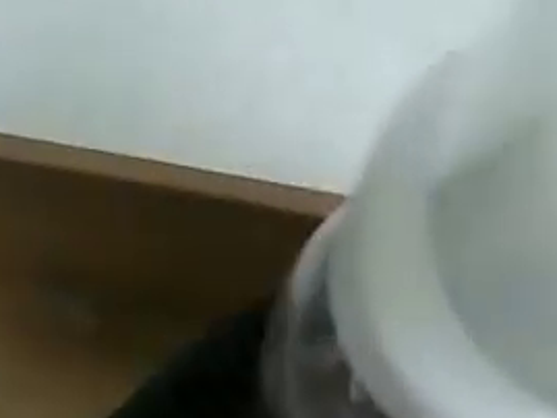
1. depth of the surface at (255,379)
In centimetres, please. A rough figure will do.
About 11 cm
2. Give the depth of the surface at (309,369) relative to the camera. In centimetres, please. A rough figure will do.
About 11 cm
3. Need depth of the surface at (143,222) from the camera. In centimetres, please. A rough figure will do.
About 15 cm
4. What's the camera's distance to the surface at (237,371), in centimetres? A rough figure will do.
About 11 cm
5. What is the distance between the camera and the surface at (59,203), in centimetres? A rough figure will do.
About 15 cm
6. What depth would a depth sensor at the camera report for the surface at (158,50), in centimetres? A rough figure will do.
About 22 cm
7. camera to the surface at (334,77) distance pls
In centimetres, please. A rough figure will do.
About 21 cm
